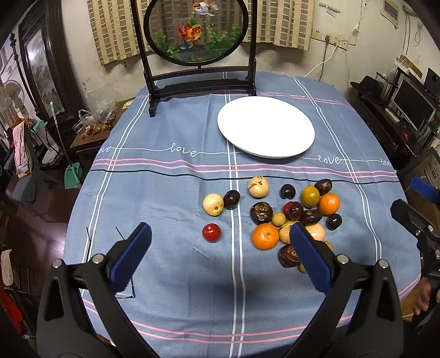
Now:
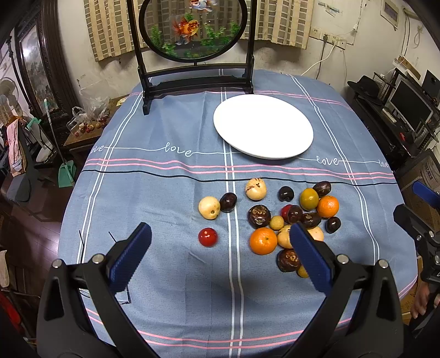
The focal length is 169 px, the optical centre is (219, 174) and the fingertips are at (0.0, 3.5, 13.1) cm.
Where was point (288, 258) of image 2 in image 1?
[289, 254]
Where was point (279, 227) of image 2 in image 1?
[281, 223]
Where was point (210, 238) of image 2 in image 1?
[213, 233]
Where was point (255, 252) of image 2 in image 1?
[257, 248]
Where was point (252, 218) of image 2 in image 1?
[255, 215]
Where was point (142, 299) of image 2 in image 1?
[145, 293]
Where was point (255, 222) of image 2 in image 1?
[257, 219]
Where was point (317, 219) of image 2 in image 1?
[318, 216]
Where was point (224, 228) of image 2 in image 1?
[228, 224]
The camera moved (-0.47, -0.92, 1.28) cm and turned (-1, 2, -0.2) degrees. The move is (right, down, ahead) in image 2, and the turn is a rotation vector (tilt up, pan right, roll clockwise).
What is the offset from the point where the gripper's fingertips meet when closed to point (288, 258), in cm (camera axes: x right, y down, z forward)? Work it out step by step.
Match in image 1: (289, 254)
Lens distortion: too large to triangulate
Depth by eye ≈ 22.6 cm
Right of the camera ≈ 10.8 cm
Down from the camera ≈ 13.2 cm
From the fingertips = (right, down, depth) - fingertips = (10.8, 13.2, 22.6) - (0.0, 3.5, 13.1) = (10.8, 9.7, 9.5) cm
If I closed now, would that point be between the fingertips? no
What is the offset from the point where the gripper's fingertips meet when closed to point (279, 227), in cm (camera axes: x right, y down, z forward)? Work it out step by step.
Match in image 1: (281, 223)
Lens distortion: small
Corrected for the turn = (281, 223) rotated by (1, -2, 0.2) degrees = (274, 219)
Disparity in y = 219 - 227 = -8 px, too small to triangulate
Depth by eye ≈ 26.1 cm
Right of the camera ≈ 10.0 cm
Down from the camera ≈ 8.8 cm
From the fingertips = (right, down, depth) - fingertips = (10.0, 8.8, 26.1) - (0.0, 3.5, 13.1) = (10.0, 5.3, 13.0) cm
If I closed now, would that point be between the fingertips? no
